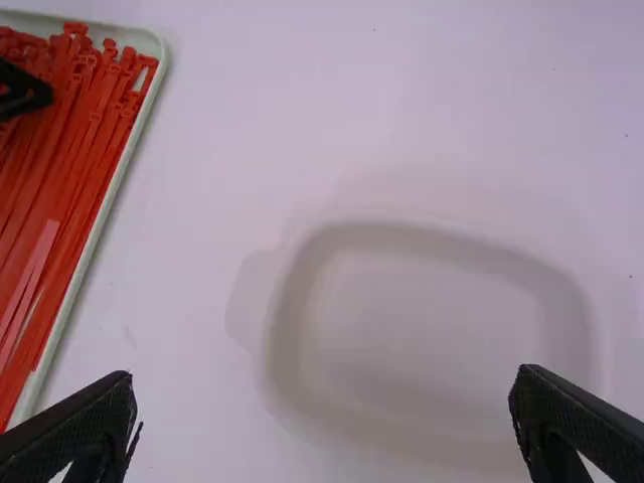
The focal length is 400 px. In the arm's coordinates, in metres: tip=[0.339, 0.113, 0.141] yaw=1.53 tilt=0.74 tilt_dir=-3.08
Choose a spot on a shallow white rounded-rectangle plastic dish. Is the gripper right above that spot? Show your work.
Shallow white rounded-rectangle plastic dish: at (423, 230)
Where the gripper would land: (353, 372)
Error right in the image ≈ 0.052 m
Error up in the image ≈ 0.095 m
Image right, in the arm's axes = (cos(yaw), sin(yaw)) = (cos(1.53), sin(1.53)) = (0.041, 0.999)
Image up, in the arm's axes = (-sin(yaw), cos(yaw)) = (-0.999, 0.041)
Move = error right * image right + error up * image up = 0.052 * (0.041, 0.999) + 0.095 * (-0.999, 0.041) = (-0.093, 0.056) m
Goal = tip + move = (0.339, 0.113) + (-0.093, 0.056) = (0.246, 0.169) m
Distance to move = sqrt((-0.093)^2 + 0.056^2) = 0.109 m
Lined up (within 0.02 m)? 0.109 >= 0.02, so no
